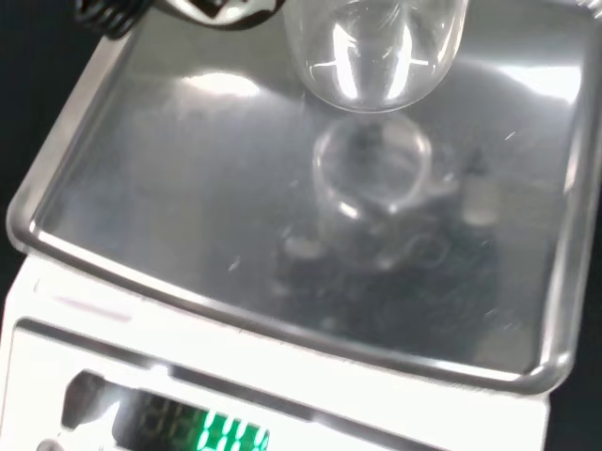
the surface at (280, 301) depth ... 19.6 cm
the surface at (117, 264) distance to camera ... 20.8 cm
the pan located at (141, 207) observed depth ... 21.4 cm
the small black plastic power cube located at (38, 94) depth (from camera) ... not in view
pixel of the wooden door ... not in the image
